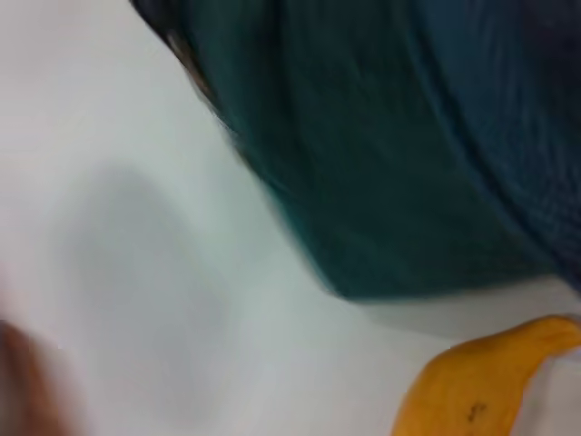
The camera is separated from the point at (76, 143) by 39 cm.
From the lens, the point at (157, 259) is about 33 cm away.
Along the camera's viewing axis, the point at (506, 321) is 24 cm out.
Depth comparison of the point at (72, 322) and the point at (277, 331): the farther is the point at (72, 322).
Measured from the camera, the point at (294, 339) is 28 cm away.
Along the camera's viewing axis, the point at (150, 334) is 32 cm out.
